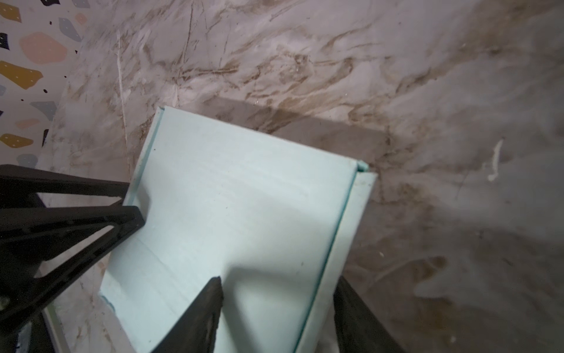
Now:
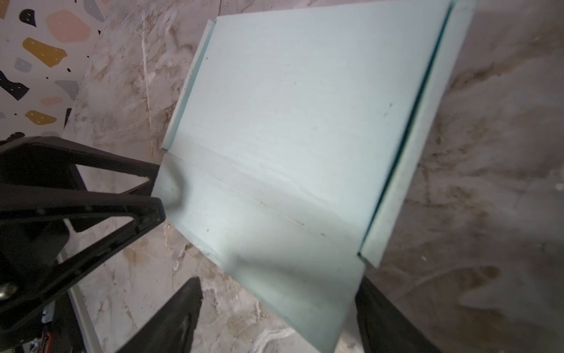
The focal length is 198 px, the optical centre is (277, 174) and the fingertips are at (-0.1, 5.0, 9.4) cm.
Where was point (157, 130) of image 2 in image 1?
[133, 146]
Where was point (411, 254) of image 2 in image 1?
[370, 251]
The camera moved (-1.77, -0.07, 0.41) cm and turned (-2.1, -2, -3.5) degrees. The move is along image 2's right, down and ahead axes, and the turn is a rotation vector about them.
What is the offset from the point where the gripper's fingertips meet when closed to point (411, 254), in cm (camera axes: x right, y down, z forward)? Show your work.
In image 1: (370, 251)
Lens distortion: small
Corrected for the turn = (370, 251) rotated by (2.1, 2, 3.5) degrees = (372, 250)
Disparity in x = 372 - 411 = -39 px
Pixels from centre = 372 - 277 = 95 px
Depth = (focal length * move right - pixels from centre * move ahead) / disparity = (198 * (-1.77) - 95 * 0.41) / (-39) = (-350.46 - 38.95) / (-39) = -389.41 / (-39) = 10.0 cm
Right of the camera ≈ 6.8 cm
Down from the camera ≈ 3.8 cm
From the fingertips = (right, down, depth) - fingertips = (6.8, 3.8, 10.0) - (-0.1, 5.0, 9.4) = (6.9, -1.2, 0.6) cm
Between the fingers? no
